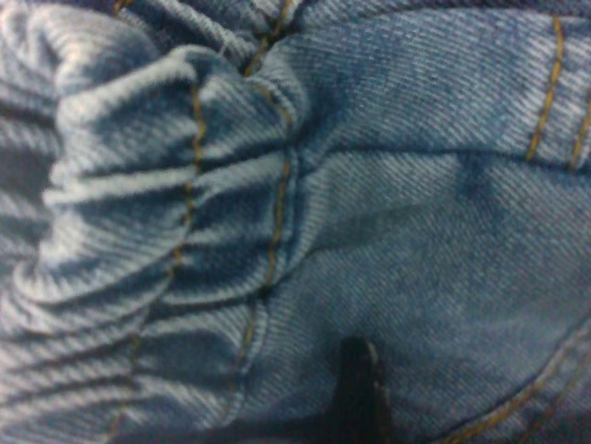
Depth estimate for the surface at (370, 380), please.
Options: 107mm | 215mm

107mm

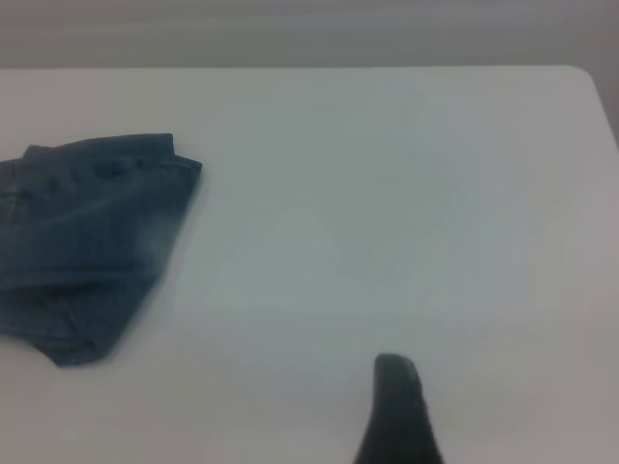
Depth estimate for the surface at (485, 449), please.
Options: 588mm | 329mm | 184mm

329mm

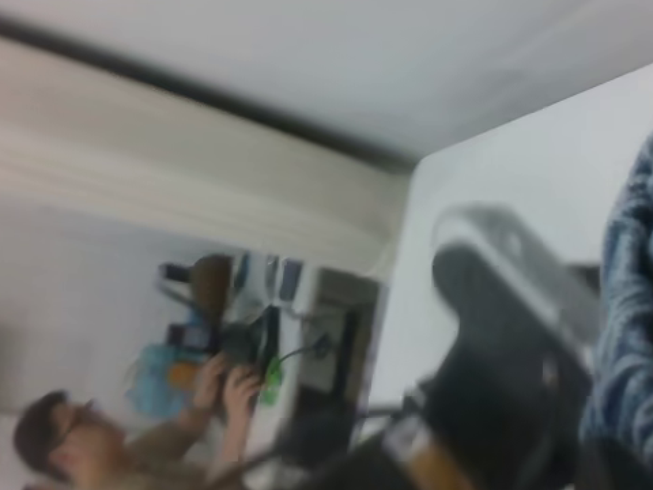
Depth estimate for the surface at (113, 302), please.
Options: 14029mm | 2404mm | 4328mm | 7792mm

2404mm

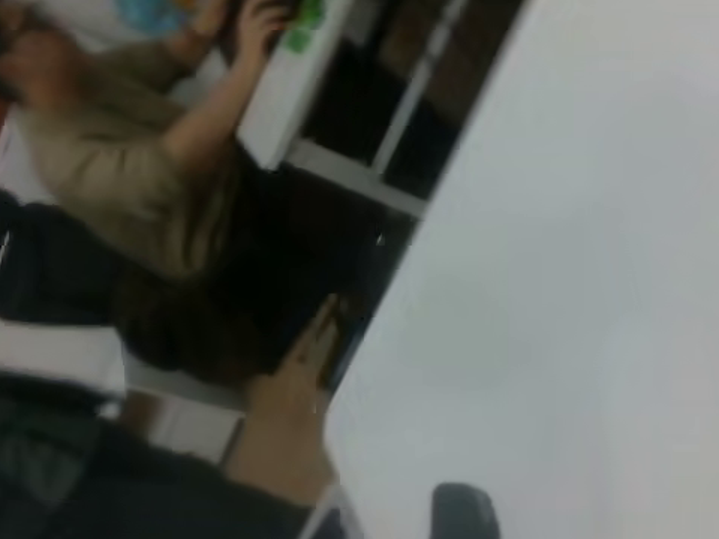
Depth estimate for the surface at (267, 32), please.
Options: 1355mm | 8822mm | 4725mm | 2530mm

1355mm

